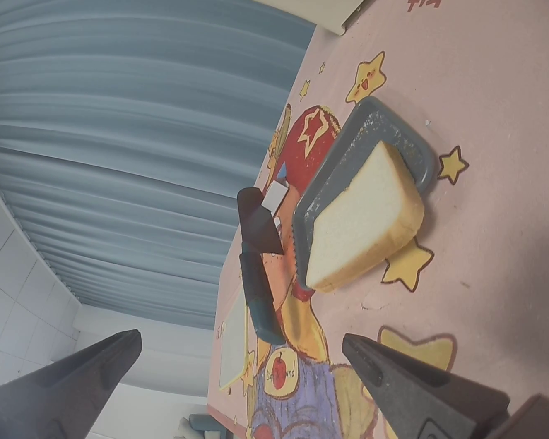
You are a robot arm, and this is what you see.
In camera coordinates, pixel (210, 272) has a depth of 191.5 centimetres.
In camera coordinates, pixel (247, 264) has a depth of 23.5 centimetres.
In camera coordinates, pixel (309, 423) has a depth of 13.7 centimetres.
In camera coordinates, pixel (326, 193) has a depth of 21.5 centimetres.
